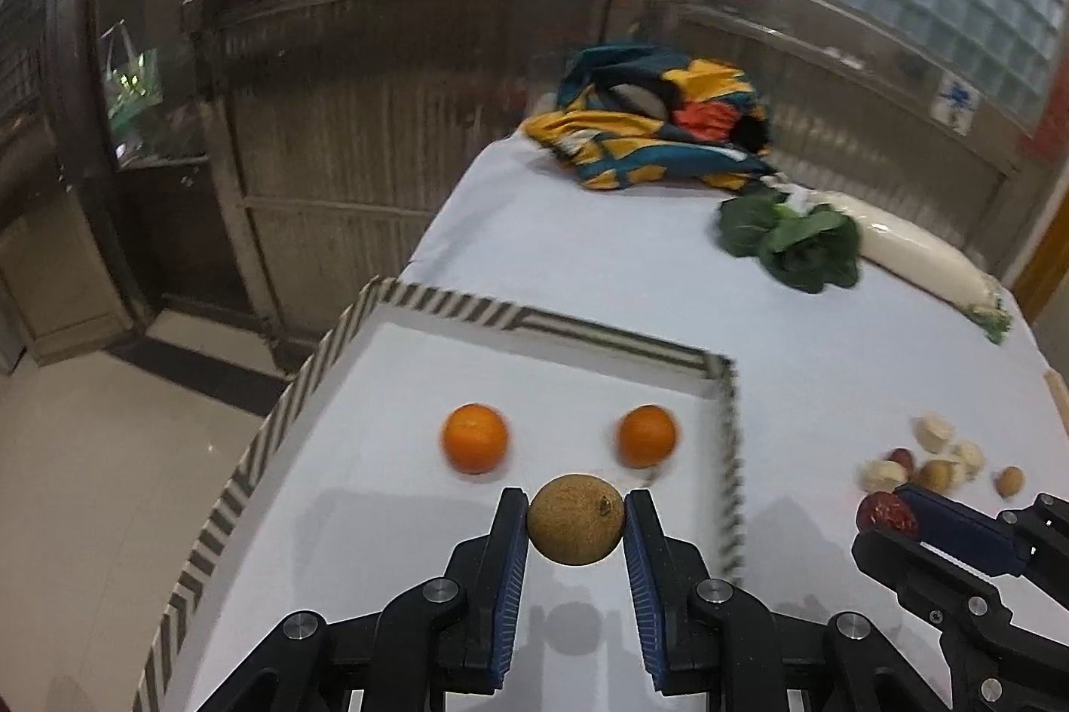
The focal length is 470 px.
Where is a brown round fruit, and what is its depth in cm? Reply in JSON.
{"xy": [577, 519], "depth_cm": 11.0}
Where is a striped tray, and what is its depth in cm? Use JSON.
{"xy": [718, 423], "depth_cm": 25.5}
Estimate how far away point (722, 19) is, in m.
0.440
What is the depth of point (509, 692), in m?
0.164
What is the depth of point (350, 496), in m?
0.208
